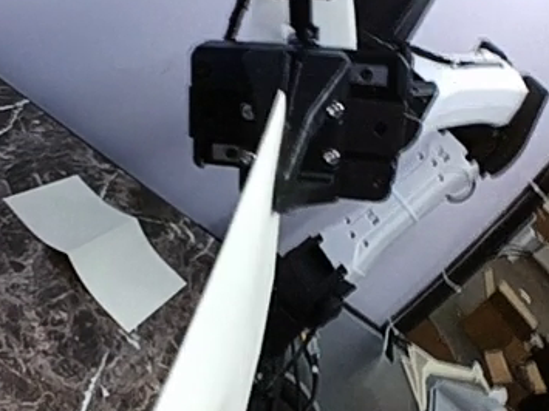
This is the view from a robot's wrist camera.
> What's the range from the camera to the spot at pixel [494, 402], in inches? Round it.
33 inches or so.
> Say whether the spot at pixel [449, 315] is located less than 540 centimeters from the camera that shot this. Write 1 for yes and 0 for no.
1
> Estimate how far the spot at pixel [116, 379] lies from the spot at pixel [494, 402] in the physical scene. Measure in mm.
Approximately 668 millimeters.
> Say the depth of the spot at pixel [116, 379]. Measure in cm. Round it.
Depth: 46 centimeters.
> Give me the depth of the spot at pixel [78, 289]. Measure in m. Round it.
Roughly 0.51 meters from the viewpoint.
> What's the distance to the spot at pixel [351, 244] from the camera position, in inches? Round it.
23 inches.
